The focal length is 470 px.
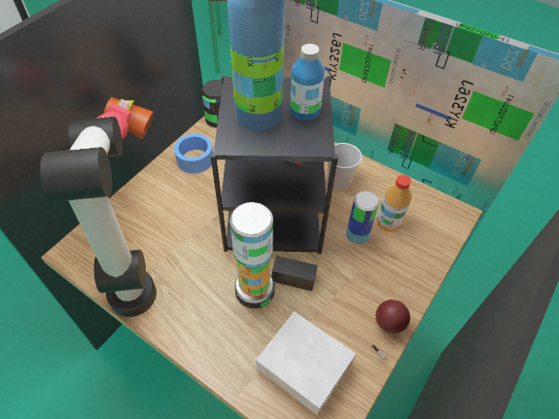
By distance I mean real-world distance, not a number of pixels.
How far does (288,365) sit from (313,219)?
0.370m

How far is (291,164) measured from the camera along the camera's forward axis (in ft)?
3.352

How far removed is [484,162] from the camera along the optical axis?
1.150 m

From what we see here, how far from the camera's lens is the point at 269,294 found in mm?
973

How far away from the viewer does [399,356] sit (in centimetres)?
93.6

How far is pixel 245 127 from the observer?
872 mm

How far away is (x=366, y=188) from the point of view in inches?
47.20

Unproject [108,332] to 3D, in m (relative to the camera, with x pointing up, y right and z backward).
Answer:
(-0.458, -0.634, -1.697)

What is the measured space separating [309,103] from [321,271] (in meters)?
0.383

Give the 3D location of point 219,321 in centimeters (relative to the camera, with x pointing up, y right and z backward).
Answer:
(-23.3, -12.6, -96.9)

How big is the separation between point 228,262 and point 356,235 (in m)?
0.293

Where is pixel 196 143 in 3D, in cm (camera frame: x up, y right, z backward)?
(17.7, -22.2, -125.2)

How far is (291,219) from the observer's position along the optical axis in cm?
111.9

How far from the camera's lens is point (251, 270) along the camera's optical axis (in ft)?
2.886

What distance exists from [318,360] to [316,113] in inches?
18.14

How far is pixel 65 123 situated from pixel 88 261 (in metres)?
0.335

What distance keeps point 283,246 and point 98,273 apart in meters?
0.407

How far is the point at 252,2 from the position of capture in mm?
679
